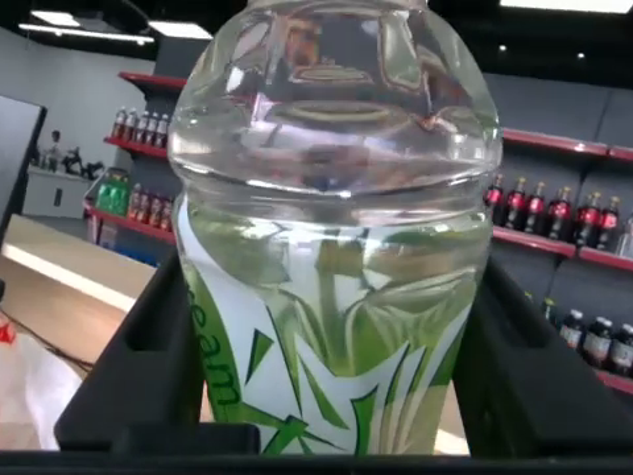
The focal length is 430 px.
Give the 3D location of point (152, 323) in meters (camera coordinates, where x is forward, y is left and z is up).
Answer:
(0.087, 0.034, -0.018)

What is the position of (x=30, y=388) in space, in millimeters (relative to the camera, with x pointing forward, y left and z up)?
(389, 271, -143)

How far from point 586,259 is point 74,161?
3.306 metres

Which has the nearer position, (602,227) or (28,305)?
(28,305)

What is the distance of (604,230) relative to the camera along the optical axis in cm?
153.1

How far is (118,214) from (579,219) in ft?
6.137

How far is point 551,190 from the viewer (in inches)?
66.00

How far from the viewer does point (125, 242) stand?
200.2 centimetres

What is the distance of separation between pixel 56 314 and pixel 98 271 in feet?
0.730

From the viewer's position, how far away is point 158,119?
1888 mm

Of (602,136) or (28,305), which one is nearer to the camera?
(28,305)

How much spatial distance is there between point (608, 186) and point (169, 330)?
1891 mm

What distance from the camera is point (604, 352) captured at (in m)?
1.483

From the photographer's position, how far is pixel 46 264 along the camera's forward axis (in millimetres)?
534

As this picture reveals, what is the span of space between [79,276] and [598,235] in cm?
163.5

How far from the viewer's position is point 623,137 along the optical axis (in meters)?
1.653

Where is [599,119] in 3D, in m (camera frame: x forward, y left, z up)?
(1.716, -1.093, 0.458)

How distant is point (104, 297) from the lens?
0.499 meters

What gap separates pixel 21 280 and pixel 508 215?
1.549 metres

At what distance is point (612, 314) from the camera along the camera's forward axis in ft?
5.244
